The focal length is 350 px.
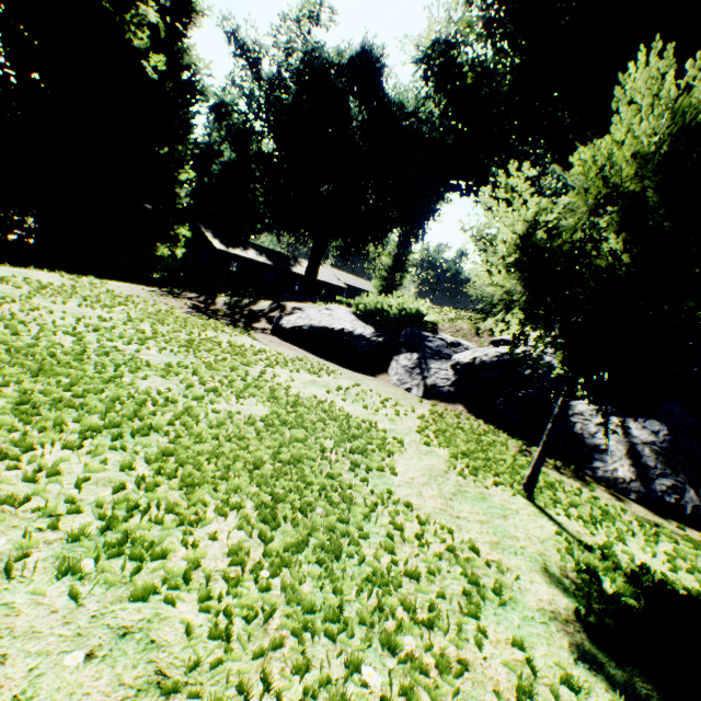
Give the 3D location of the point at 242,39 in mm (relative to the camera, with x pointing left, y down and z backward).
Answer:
(10668, -30703, -34656)

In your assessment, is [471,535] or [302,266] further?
[302,266]

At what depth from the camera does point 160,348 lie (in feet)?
19.7

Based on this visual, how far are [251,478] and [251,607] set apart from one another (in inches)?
48.0

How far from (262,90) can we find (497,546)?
45.1 metres

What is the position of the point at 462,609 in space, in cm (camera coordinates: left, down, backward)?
(-76, 176, -238)

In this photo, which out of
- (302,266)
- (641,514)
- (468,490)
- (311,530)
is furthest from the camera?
(302,266)

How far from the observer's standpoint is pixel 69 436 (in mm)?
3008

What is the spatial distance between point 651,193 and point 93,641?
16.5 feet

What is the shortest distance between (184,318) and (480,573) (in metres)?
8.63

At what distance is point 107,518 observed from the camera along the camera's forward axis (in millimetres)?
2250

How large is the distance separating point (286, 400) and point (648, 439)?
5.92m

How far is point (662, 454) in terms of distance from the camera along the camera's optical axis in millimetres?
5594

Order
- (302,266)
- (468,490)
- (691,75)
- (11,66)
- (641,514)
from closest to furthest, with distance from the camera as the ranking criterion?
(691,75) → (468,490) → (641,514) → (11,66) → (302,266)

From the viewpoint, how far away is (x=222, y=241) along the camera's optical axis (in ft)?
138

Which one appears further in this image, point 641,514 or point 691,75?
point 641,514

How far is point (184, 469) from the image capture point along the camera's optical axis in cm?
292

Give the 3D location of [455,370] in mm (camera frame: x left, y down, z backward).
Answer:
(-2581, 500, -8648)

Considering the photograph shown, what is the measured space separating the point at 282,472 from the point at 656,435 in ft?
20.2

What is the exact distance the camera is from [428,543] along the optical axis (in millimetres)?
2881

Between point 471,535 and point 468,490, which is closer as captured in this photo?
point 471,535

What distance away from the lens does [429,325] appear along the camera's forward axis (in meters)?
9.86

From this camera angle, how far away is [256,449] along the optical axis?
3.55 m
